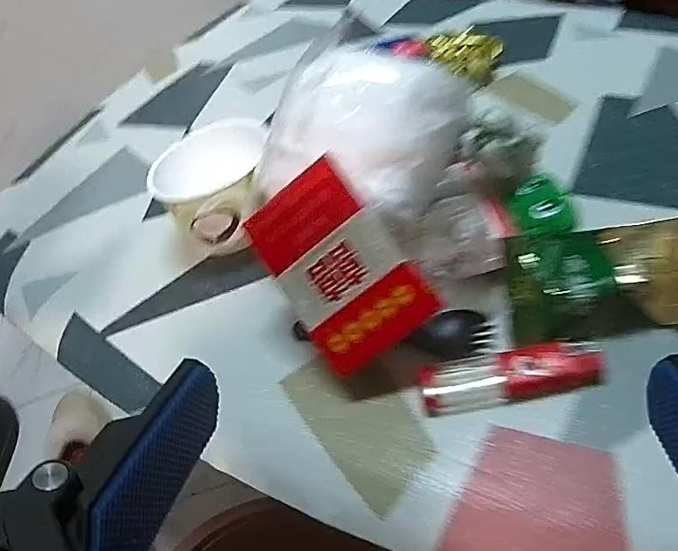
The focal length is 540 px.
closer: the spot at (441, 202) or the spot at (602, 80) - The spot at (441, 202).
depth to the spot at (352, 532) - 21.6 cm.
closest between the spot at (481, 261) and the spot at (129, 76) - The spot at (481, 261).
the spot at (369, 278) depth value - 23.5 cm.
